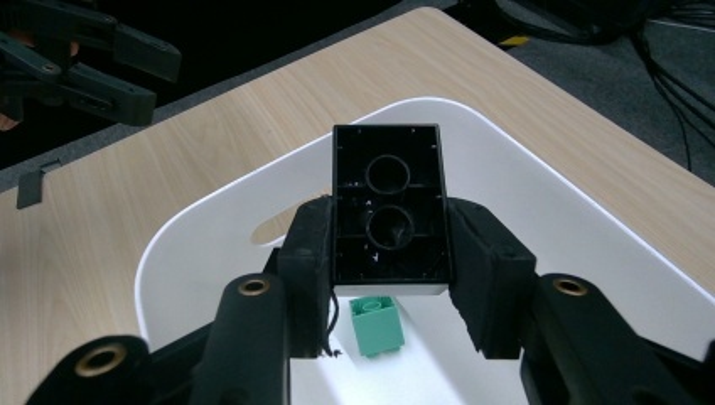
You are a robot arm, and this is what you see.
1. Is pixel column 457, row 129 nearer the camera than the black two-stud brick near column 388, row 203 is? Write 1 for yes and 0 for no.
0
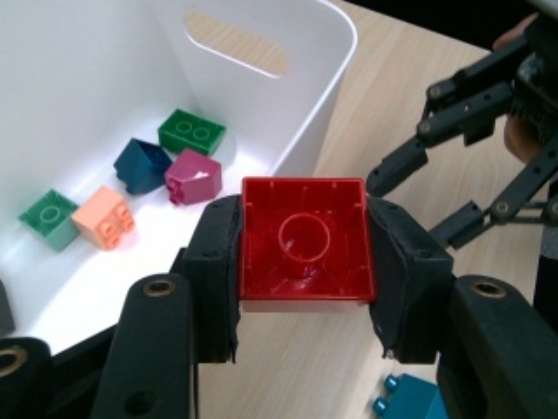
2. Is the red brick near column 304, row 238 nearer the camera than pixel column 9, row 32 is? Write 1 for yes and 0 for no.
1
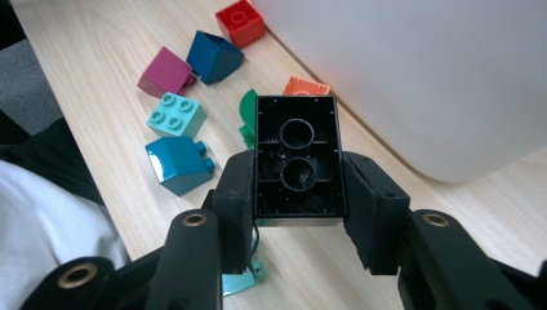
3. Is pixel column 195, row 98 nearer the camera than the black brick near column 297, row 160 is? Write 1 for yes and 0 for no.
0
